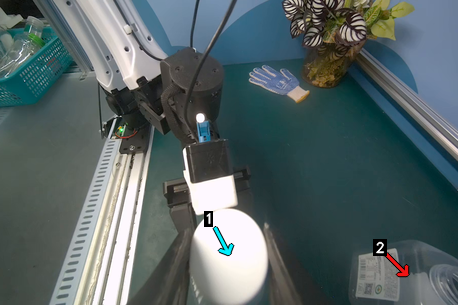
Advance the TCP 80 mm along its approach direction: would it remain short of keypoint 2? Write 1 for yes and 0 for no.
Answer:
0
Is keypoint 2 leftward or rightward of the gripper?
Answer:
right
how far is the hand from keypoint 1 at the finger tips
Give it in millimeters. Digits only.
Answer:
12
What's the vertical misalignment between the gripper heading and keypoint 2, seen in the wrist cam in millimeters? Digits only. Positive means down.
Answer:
+138
